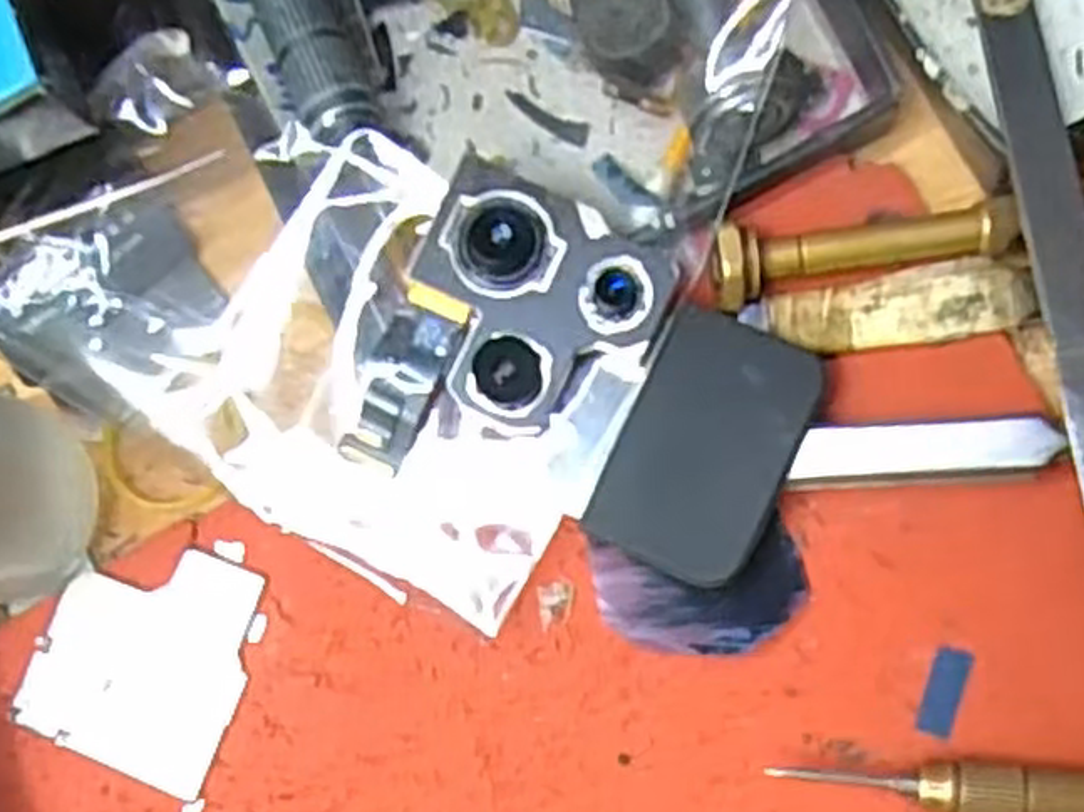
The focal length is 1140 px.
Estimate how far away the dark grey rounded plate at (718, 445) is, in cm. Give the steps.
Edge pixels: (762, 331), (653, 569)
Real size ~ 4.0 cm
Size in the image = sqrt((762 - 653)**2 + (569 - 331)**2) = 262 px
Depth = focal length * real size / size in the image = 1140 * 4.0 / 262 = 17.4 cm
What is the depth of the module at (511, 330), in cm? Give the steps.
Edge pixels: (516, 173), (390, 468)
Real size ~ 5.0 cm
Size in the image = sqrt((516 - 390)**2 + (468 - 173)**2) = 321 px
Depth = focal length * real size / size in the image = 1140 * 5.0 / 321 = 17.8 cm
